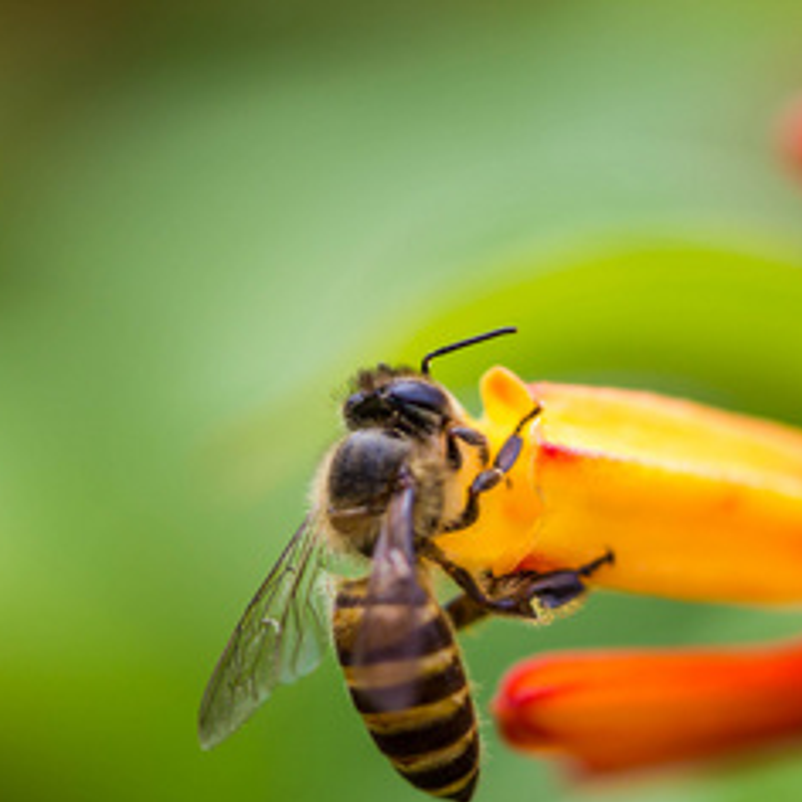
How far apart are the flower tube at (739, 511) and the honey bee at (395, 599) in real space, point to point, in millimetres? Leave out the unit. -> 10
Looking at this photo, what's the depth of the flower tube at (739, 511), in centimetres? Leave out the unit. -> 8.4
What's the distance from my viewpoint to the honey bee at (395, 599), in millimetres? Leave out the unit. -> 80
